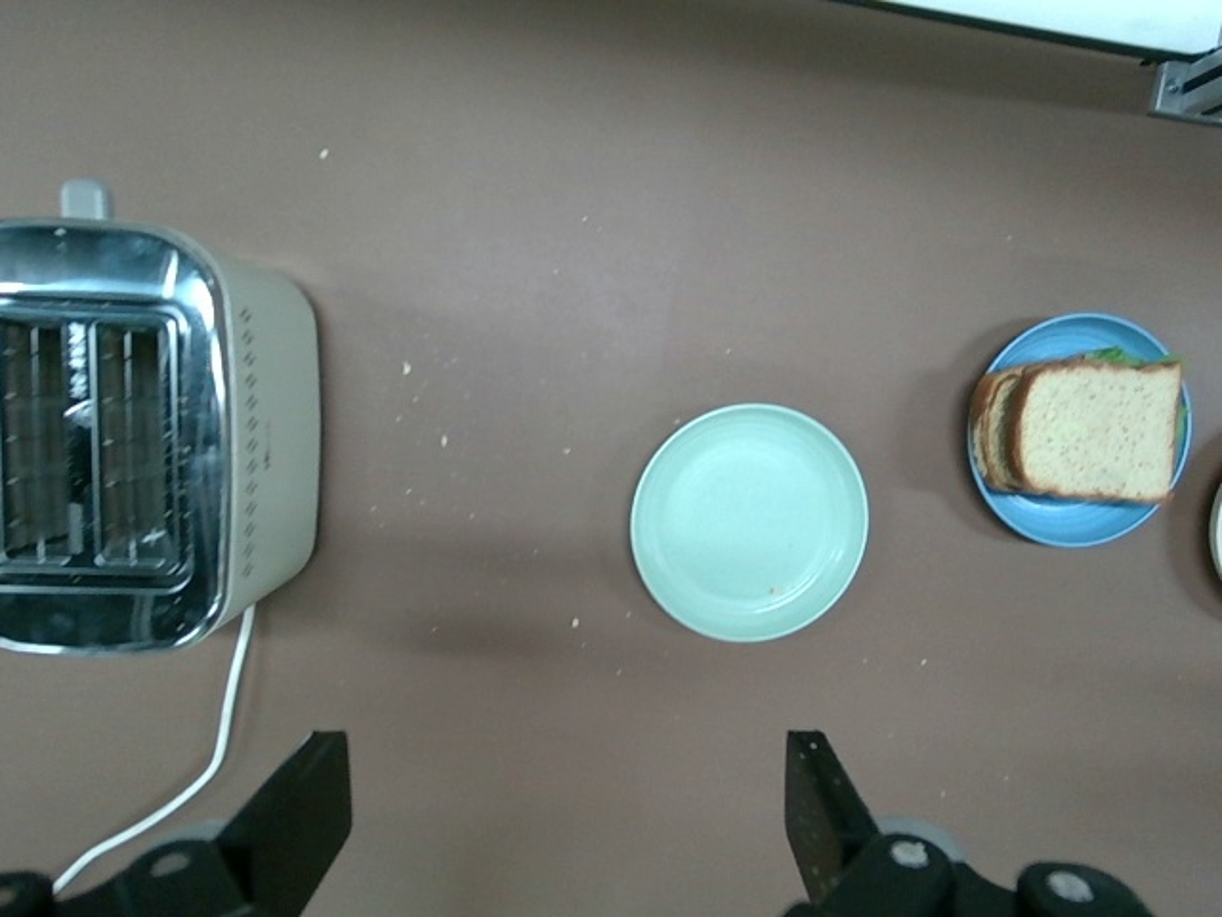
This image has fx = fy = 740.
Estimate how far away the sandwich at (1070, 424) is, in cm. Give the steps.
Physical size ≈ 15.8 cm
Edge pixels: (970, 420), (1180, 429)
Size in the image = √((1180 - 970)² + (429 - 420)²) = 210 px
Distance from the camera = focal length × physical size / size in the image = 740 × 15.8 / 210 = 55.7 cm
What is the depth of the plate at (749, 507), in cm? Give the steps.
Physical size ≈ 19.9 cm
Edge pixels: (749, 404), (749, 640)
Size in the image = 640 - 404 = 236 px
Distance from the camera = focal length × physical size / size in the image = 740 × 19.9 / 236 = 62.4 cm
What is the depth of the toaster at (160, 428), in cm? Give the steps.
Physical size ≈ 23.9 cm
Edge pixels: (160, 228), (160, 648)
Size in the image = 648 - 228 = 420 px
Distance from the camera = focal length × physical size / size in the image = 740 × 23.9 / 420 = 42.1 cm
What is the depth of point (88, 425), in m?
0.407
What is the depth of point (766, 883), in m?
0.666
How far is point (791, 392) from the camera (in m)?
0.622
